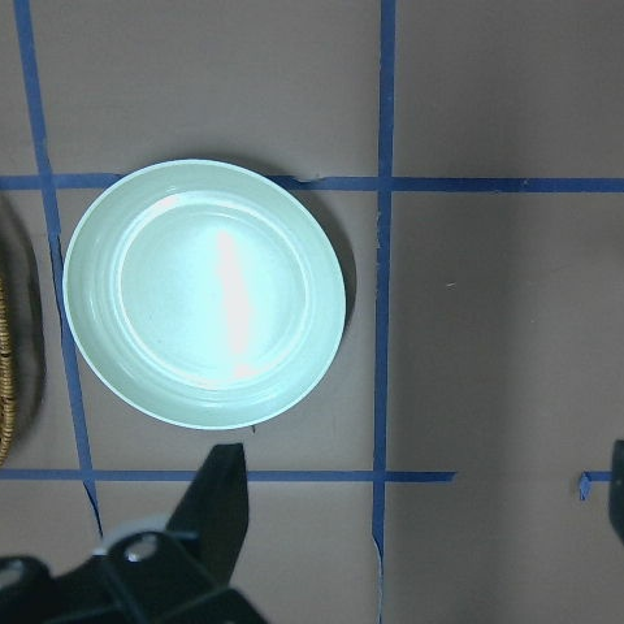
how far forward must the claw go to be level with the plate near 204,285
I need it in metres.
approximately 0.289 m
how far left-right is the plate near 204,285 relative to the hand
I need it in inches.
left by 5.9 in
